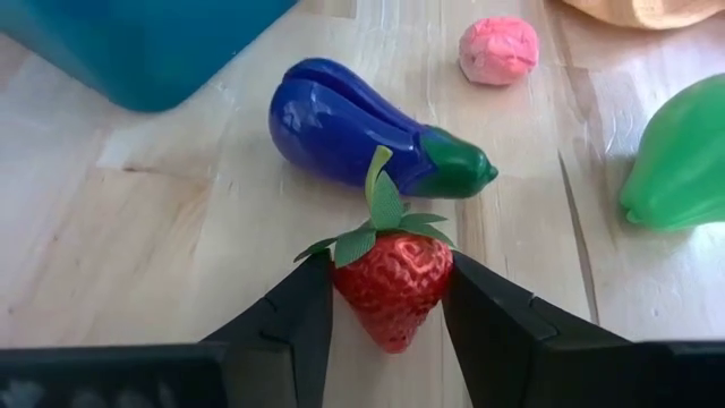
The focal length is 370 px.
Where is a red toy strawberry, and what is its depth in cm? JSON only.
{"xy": [393, 256], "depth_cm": 9.2}
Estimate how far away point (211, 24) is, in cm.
13.4
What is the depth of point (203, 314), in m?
0.111
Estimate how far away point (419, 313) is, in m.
0.094
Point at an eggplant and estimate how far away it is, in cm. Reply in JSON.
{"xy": [333, 119], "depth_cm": 11.1}
